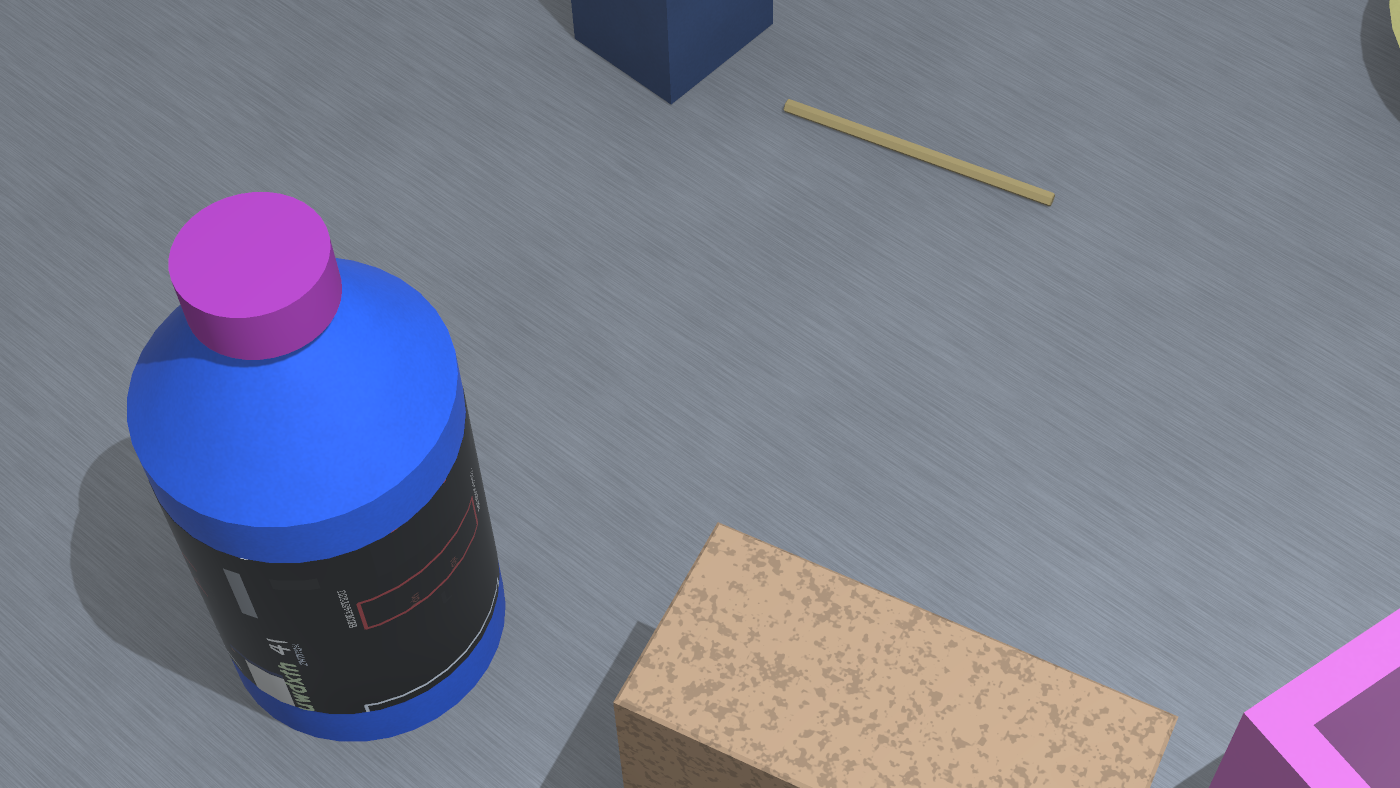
Q: Roughly how far is the driver bit near [920, 152] from the bottle near [319, 474] in the actual scene? No need to be exact. Don't use digits.
A: twenty-four centimetres
Q: Can you estimate how wide the bottle actually is? No need to be exact. Don't use digits.
A: seven centimetres
Q: Which is the far one, the bottle or the driver bit?
A: the driver bit
